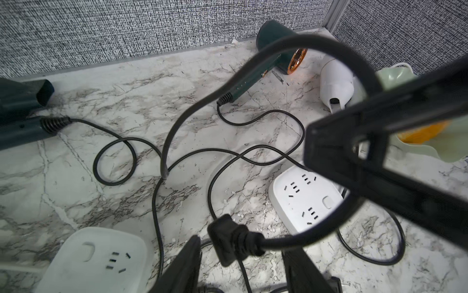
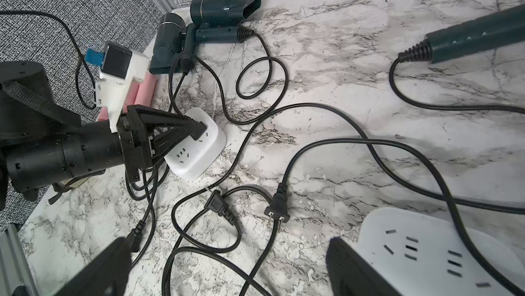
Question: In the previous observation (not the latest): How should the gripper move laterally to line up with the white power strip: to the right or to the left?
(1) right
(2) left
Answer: (1)

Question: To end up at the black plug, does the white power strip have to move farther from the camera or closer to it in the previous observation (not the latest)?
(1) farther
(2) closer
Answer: (2)

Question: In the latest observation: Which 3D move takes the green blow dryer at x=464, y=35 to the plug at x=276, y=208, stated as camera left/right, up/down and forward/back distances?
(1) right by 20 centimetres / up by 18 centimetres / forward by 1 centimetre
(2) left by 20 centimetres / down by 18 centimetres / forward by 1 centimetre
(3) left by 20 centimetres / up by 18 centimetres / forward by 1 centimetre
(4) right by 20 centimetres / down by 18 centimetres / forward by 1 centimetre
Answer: (2)

